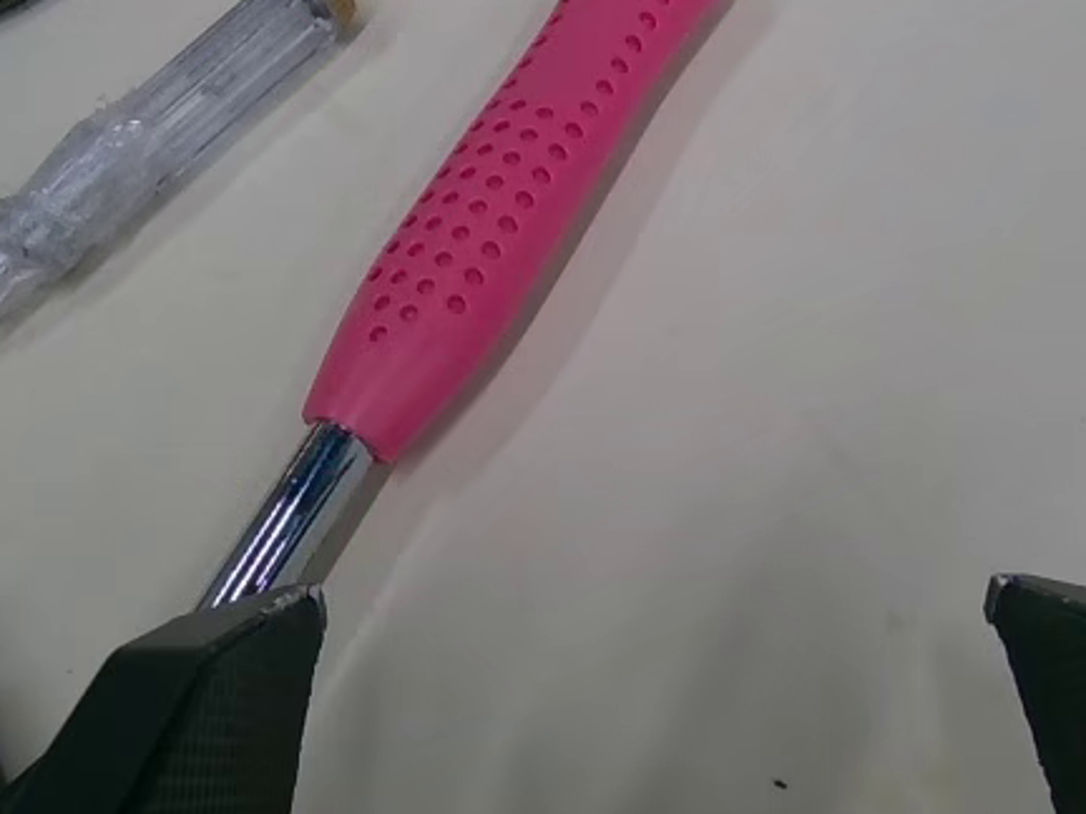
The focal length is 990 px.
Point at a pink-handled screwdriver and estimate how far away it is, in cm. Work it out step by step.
Location: (453, 275)
Opposite edges: (403, 222), (524, 303)
Span in the image = √((524 − 403)² + (303 − 222)²) = 146 px
Real span ≈ 2.1 cm
Distance = focal length × real span ÷ span in the image = 990 × 2.1 ÷ 146 = 14.2 cm
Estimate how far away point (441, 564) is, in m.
0.137
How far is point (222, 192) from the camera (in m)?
0.166
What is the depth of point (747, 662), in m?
0.126
